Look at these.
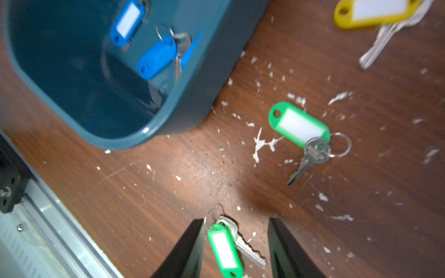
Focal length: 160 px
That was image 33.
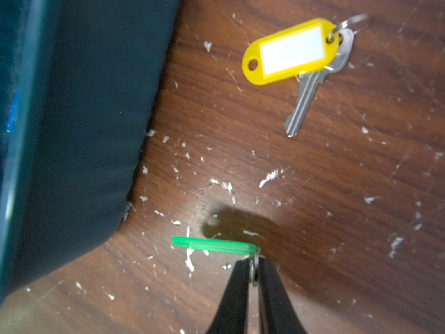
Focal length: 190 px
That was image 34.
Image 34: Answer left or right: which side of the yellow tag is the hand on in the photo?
left

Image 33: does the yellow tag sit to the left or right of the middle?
right

